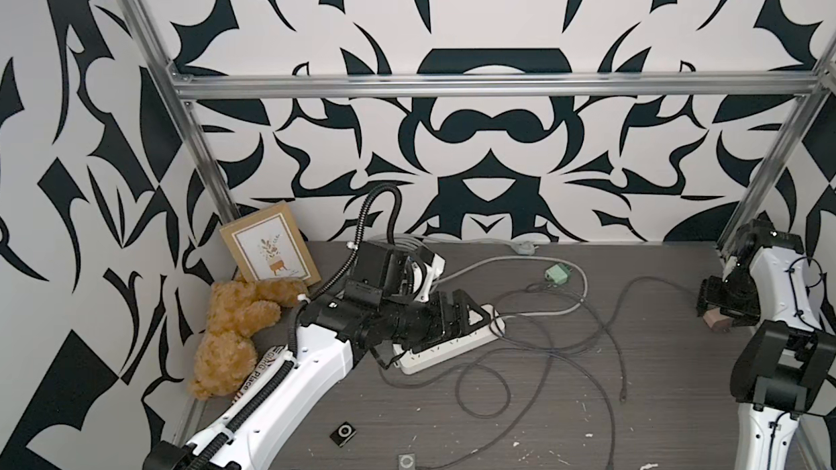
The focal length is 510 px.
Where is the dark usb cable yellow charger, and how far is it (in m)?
(555, 352), 1.030 m
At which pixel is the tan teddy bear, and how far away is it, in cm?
(239, 310), 99.0 cm
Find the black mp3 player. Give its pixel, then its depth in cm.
(344, 432), 92.1 cm
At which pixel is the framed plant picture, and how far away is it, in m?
(267, 244), 1.070 m
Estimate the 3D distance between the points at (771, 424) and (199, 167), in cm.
112.7
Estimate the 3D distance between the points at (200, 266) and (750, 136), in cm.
118.0
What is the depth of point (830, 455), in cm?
94.0
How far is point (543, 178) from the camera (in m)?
1.125
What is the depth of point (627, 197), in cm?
117.4
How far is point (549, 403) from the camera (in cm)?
97.4
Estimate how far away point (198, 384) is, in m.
0.948
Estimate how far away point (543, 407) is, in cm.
97.1
